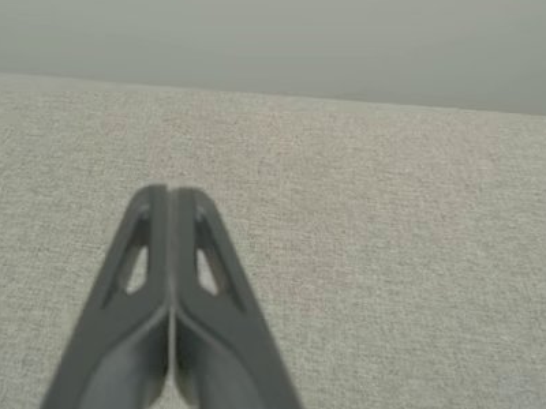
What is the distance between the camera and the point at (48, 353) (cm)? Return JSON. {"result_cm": 26.1}
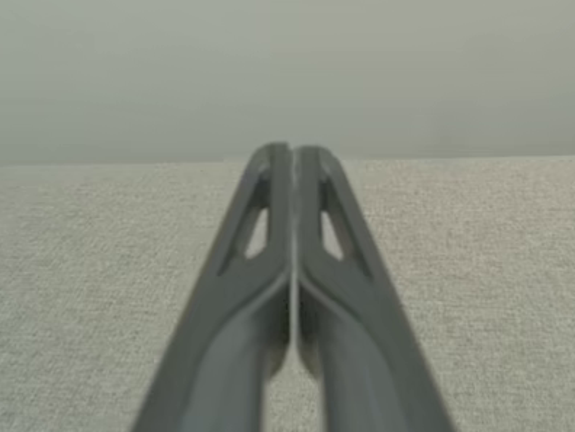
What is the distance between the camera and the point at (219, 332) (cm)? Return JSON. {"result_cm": 7.6}
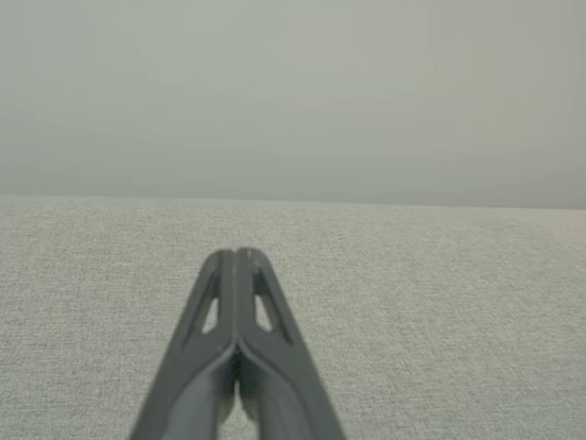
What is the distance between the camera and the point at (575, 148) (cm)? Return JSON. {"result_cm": 78.1}
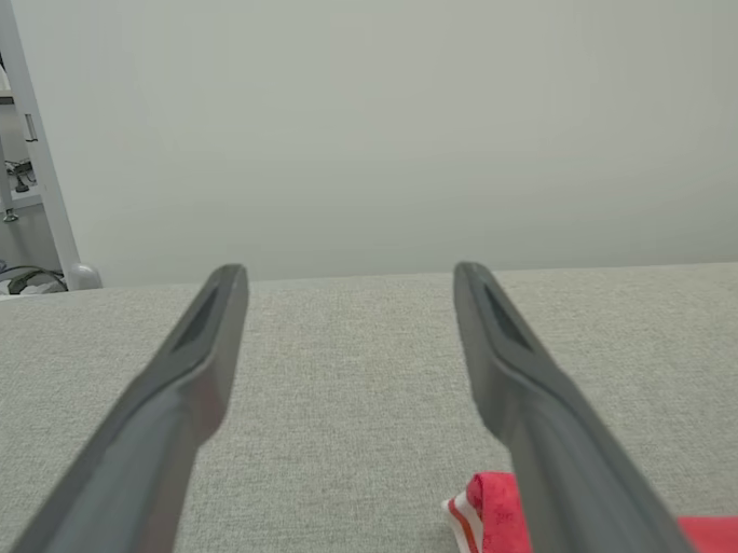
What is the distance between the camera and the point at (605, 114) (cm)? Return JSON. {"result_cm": 62.7}
